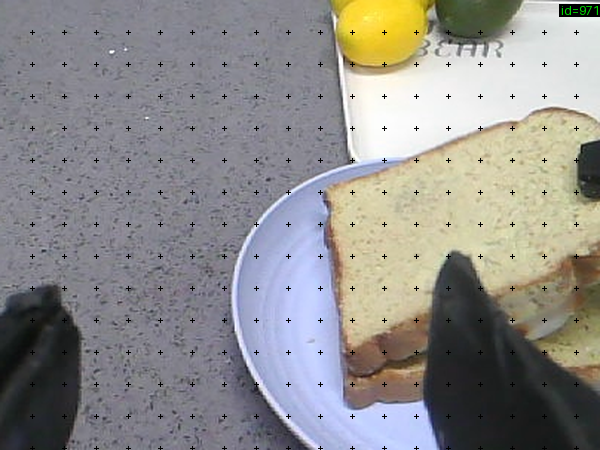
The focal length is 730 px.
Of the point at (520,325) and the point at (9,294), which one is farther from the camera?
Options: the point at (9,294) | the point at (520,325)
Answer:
the point at (9,294)
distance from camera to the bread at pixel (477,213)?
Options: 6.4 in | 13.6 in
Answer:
13.6 in
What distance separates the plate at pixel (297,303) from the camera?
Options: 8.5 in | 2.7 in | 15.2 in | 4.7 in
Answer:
15.2 in
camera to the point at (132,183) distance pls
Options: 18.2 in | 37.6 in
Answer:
18.2 in
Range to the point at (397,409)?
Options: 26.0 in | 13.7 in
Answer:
13.7 in
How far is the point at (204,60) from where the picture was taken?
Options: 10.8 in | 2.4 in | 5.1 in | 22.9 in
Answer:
22.9 in
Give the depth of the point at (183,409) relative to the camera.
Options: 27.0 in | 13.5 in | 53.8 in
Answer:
13.5 in
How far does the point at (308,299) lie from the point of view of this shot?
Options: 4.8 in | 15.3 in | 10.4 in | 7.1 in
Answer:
15.3 in
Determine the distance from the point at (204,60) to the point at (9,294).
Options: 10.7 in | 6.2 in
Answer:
10.7 in
